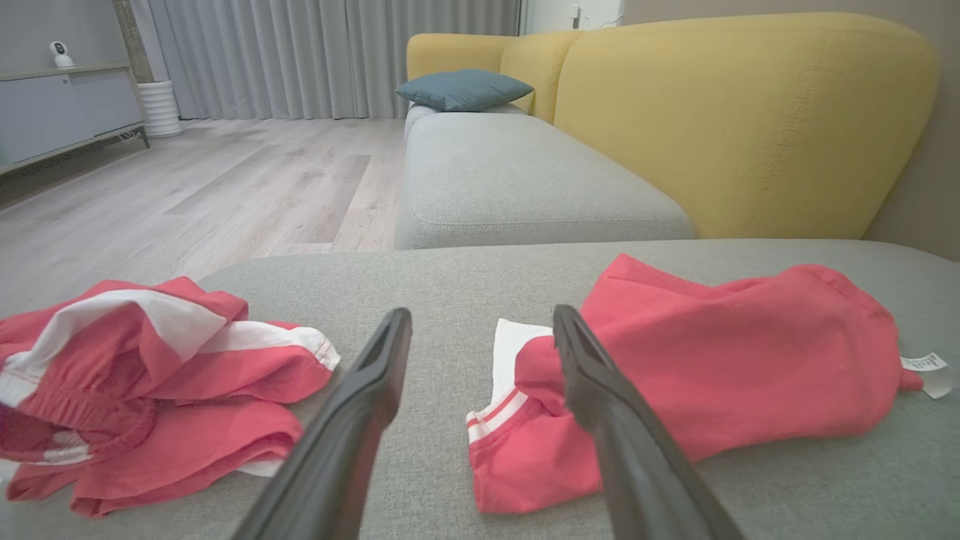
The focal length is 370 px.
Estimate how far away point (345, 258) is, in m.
0.446
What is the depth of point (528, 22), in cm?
291.5
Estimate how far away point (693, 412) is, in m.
0.194
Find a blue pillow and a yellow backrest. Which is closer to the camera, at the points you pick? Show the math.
Blue pillow: pixel (464, 89), depth ≈ 157.2 cm
Yellow backrest: pixel (735, 127), depth ≈ 63.9 cm
Comparison: 63.9 < 157.2
Closer: yellow backrest
